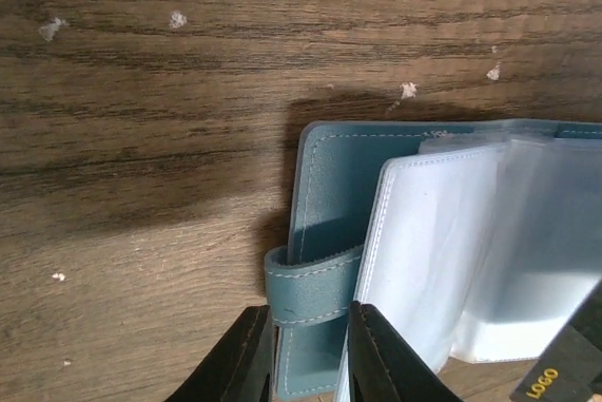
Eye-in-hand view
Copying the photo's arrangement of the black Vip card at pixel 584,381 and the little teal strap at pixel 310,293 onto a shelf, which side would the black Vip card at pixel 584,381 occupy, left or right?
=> right
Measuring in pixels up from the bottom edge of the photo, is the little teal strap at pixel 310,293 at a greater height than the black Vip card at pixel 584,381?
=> yes
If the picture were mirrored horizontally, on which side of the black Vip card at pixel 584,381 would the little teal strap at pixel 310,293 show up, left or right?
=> right
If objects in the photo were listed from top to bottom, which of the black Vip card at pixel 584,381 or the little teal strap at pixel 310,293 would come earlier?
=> the little teal strap
